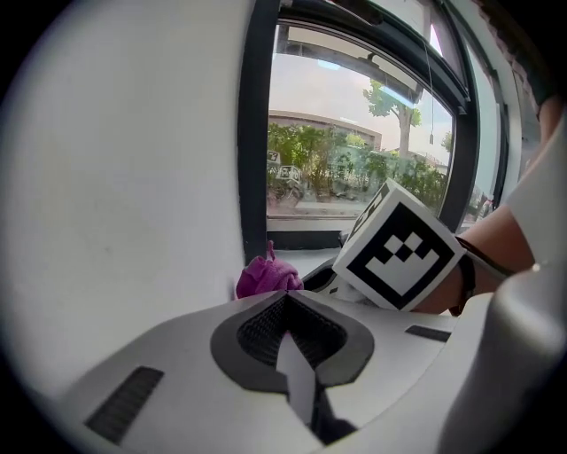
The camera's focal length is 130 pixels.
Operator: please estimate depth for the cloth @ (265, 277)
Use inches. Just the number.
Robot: 5.8
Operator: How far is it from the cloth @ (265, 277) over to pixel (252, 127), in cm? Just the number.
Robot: 20.1
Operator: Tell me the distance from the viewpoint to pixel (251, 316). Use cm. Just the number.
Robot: 6.6
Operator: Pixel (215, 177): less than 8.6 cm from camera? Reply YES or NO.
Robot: NO
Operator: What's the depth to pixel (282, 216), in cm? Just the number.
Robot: 37.5
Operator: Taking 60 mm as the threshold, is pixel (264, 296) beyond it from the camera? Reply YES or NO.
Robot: YES
